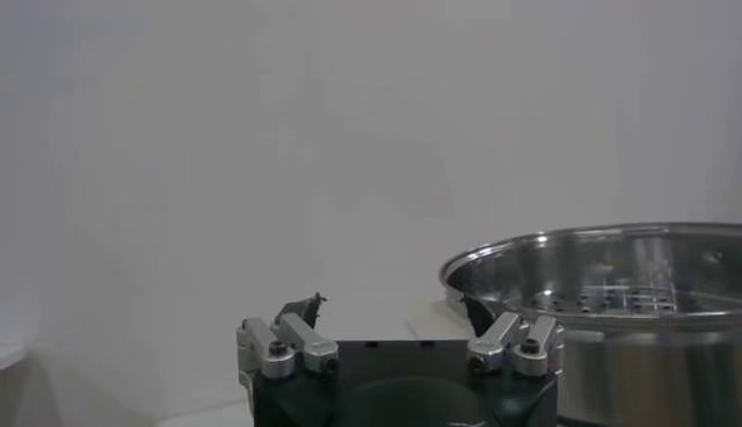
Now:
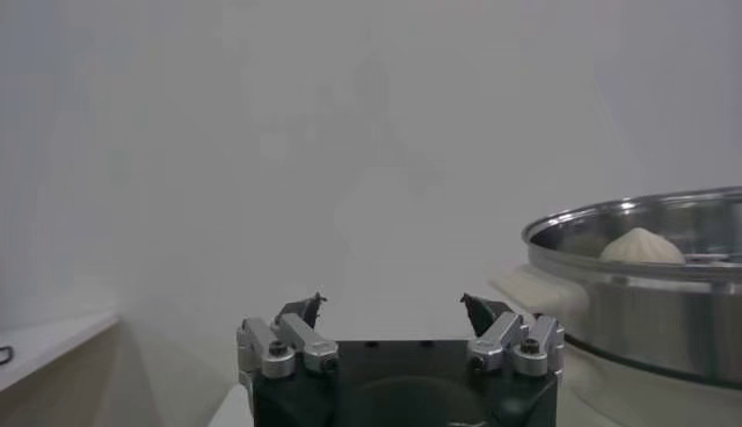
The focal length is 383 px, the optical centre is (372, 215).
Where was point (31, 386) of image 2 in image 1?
out of view
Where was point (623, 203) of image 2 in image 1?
[539, 237]
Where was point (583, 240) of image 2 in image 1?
[503, 273]
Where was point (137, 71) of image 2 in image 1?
[59, 90]
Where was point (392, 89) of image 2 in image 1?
[329, 118]
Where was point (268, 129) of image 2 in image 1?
[201, 154]
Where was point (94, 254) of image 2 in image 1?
[2, 283]
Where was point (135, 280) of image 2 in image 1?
[50, 310]
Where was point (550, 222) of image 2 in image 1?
[469, 256]
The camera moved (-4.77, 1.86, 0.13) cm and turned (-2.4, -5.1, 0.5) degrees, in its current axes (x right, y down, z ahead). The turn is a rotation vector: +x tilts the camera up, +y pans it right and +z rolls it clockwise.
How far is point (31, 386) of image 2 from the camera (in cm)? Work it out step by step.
In image 1: out of view, so can't triangulate
Depth by eye ≈ 65.4 cm
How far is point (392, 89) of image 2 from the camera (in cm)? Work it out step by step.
In image 1: (329, 118)
Lens distortion: small
Without the rotation = (329, 118) rotated by (2.4, 5.1, -0.5) degrees = (362, 102)
Parallax in x = 362 − 392 = -30 px
Pixels from centre = 362 − 372 = -10 px
Depth = (focal length × move right − pixels from centre × move ahead) ÷ parallax = (383 × (-4.77) − (-10) × 0.13) ÷ (-30) = (-1826.91 − (-1.3)) ÷ (-30) = -1825.61 ÷ (-30) = 60.9 cm
